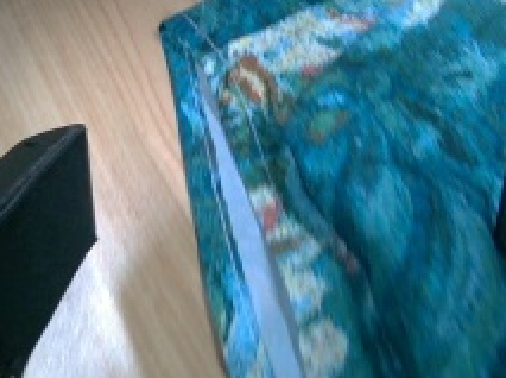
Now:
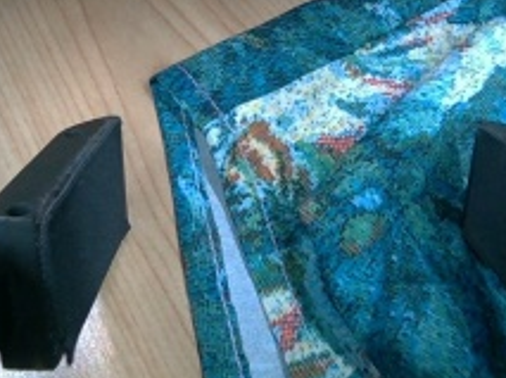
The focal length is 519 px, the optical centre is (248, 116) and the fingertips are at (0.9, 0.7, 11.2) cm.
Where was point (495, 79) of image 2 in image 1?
[450, 2]
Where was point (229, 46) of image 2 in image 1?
out of view
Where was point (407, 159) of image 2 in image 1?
[370, 66]
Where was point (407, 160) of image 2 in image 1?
[370, 67]
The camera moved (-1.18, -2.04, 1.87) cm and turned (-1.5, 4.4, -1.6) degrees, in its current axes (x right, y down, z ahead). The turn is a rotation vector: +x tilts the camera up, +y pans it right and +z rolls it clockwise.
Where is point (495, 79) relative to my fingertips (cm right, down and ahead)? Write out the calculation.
In image 1: (450, 2)
Lens distortion: small
With the camera's turn undone = (450, 2) rotated by (1.5, -4.4, 1.6) degrees = (410, -4)
Shift in x = 410 - 495 = -85 px
Pixels from centre = 410 - 248 = 162 px
Depth = (focal length * move right - pixels from centre * move ahead) / shift = (519 * (-1.18) - 162 * 1.87) / (-85) = (-612.42 - 302.94) / (-85) = -915.36 / (-85) = 10.8 cm
Right of the camera = (x - centre x) * depth / focal length = (495 - 248) * 10.8 / 519 = 5.1 cm
Down from the camera = (y - centre y) * depth / focal length = (79 - 116) * 10.8 / 519 = -0.8 cm
Offset = (right, down, depth) - fingertips = (5.1, -0.8, 10.8) - (0.9, 0.7, 11.2) = (4.2, -1.5, -0.4) cm
If I closed now, would that point be between the fingertips? maybe
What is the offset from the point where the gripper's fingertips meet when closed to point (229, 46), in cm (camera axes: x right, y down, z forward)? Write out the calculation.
In image 1: out of view, so can't triangulate
Estimated depth: about 12.0 cm
Right of the camera = (x - centre x) * depth / focal length = (229 - 248) * 12.0 / 519 = -0.4 cm
Down from the camera = (y - centre y) * depth / focal length = (46 - 116) * 12.0 / 519 = -1.6 cm
Offset = (right, down, depth) - fingertips = (-0.4, -1.6, 12.0) - (0.9, 0.7, 11.2) = (-1.3, -2.3, 0.8) cm
If I closed now, would that point be between the fingertips? no
